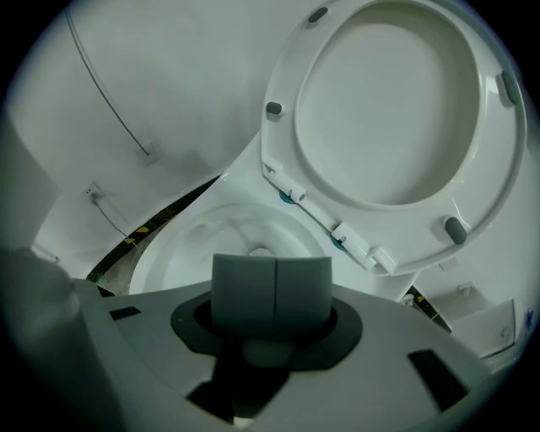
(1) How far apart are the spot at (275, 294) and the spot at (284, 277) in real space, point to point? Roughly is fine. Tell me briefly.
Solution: About 1 centimetre.
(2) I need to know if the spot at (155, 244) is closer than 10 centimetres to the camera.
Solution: no
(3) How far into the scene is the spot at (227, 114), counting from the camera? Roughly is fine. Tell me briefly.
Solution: Close to 58 centimetres.
